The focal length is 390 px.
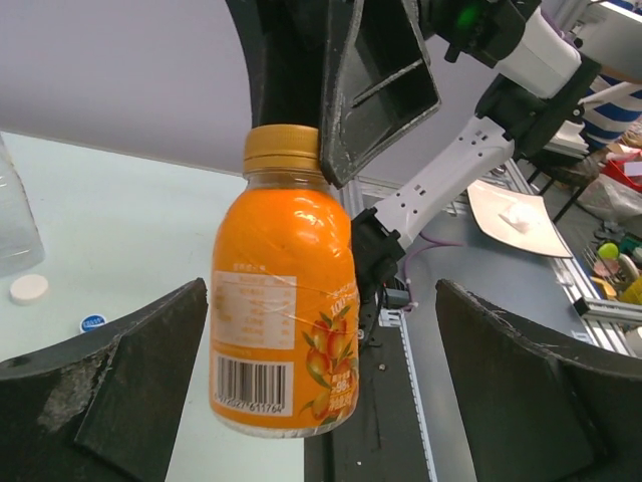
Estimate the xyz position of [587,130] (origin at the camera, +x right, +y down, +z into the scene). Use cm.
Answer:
(93.4, -40.4, 137.7)

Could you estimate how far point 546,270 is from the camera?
815 millimetres

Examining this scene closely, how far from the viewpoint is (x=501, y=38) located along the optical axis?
11.66 inches

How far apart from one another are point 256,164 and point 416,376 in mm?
486

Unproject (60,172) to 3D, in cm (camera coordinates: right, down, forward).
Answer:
(-43.4, -11.8, 63.8)

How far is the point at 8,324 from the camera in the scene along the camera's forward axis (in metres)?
0.457

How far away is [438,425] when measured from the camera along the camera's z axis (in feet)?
1.700

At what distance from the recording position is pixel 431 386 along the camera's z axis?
1.822 feet

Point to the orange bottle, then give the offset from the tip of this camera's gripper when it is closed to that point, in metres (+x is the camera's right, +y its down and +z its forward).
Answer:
[286, 312], offset (-0.012, 0.008, -0.004)

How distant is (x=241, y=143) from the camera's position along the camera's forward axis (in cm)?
77.9

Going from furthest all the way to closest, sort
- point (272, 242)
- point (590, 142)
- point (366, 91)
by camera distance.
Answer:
1. point (590, 142)
2. point (366, 91)
3. point (272, 242)

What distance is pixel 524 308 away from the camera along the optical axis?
71.5 centimetres

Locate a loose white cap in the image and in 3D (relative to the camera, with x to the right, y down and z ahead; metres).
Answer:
(29, 289), at (-0.368, 0.057, 0.484)

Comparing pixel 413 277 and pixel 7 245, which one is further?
pixel 413 277

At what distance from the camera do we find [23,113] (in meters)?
0.715

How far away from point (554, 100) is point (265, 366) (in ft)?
1.553

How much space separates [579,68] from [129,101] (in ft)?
2.294

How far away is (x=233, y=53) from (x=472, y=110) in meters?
0.457

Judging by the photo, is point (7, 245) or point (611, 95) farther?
point (611, 95)
